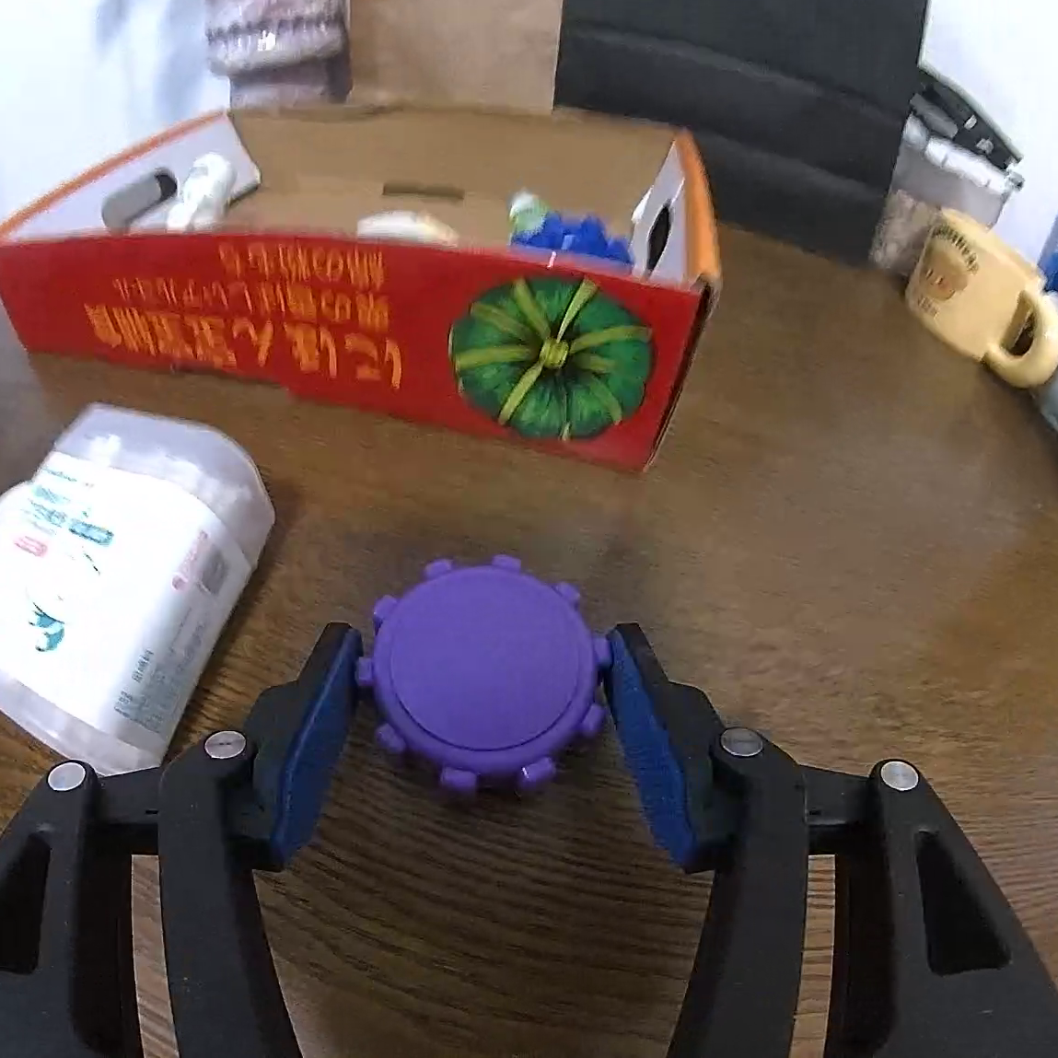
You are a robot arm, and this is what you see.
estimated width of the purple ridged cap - 1.9 inches.
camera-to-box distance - 6.1 inches.
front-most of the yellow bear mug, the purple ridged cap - The purple ridged cap.
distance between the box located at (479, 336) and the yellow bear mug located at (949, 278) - 13.1 inches.
